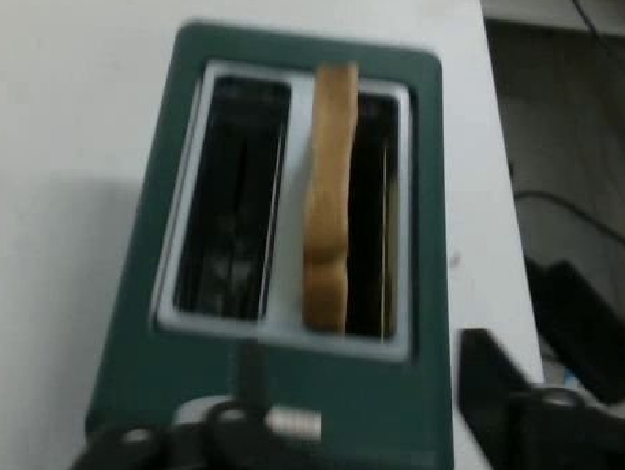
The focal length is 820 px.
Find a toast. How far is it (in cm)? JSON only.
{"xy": [332, 197], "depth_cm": 27.0}
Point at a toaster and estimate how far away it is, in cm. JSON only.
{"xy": [292, 224], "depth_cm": 31.9}
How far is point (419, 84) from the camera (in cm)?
36.8
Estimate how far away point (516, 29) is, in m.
1.543
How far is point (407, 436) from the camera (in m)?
0.273
